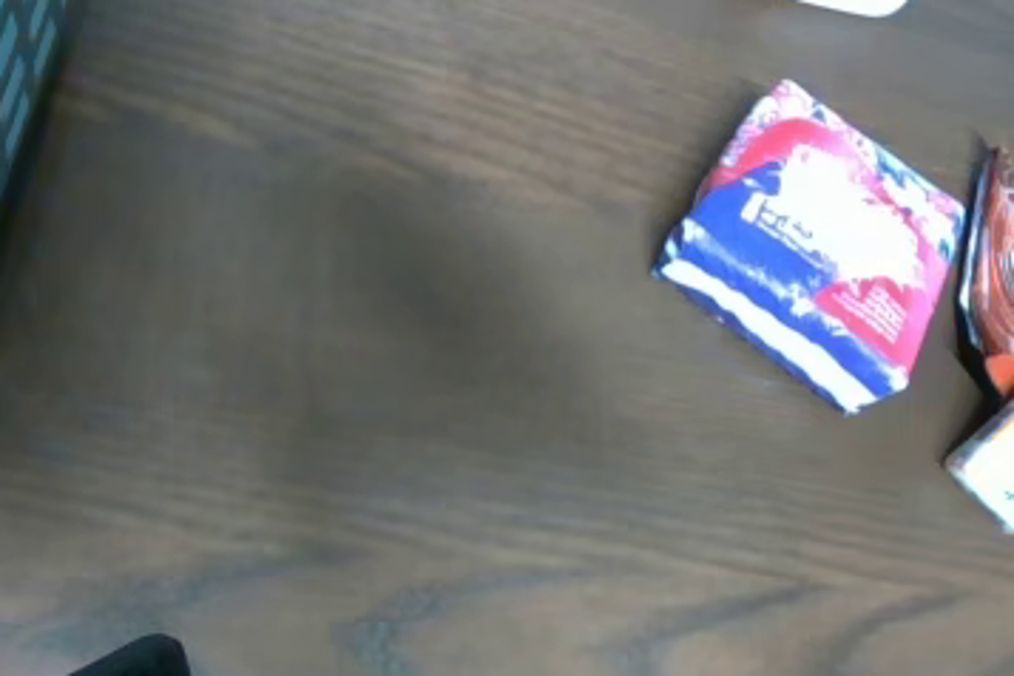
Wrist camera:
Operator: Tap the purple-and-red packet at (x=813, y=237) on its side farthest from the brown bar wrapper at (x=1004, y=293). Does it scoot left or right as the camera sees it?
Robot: right
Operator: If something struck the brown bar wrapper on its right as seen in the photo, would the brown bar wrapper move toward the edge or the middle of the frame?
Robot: the middle
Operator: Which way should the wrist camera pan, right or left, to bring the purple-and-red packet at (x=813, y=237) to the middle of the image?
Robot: right
